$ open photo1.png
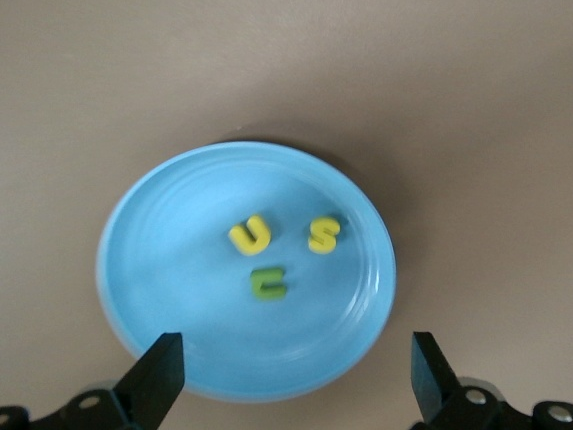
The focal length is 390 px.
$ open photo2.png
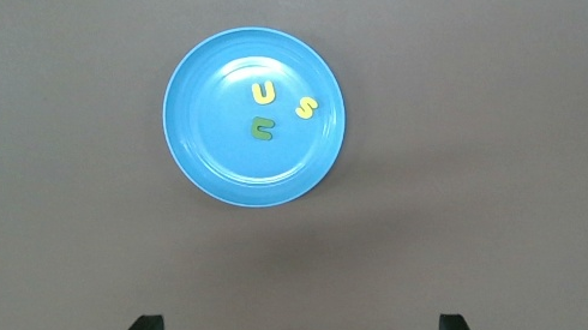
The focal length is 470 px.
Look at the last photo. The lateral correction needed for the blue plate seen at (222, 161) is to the left.
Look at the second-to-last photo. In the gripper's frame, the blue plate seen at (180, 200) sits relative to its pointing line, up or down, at 0.05 m up.
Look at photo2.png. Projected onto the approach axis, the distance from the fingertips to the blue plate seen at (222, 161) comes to 0.37 m.
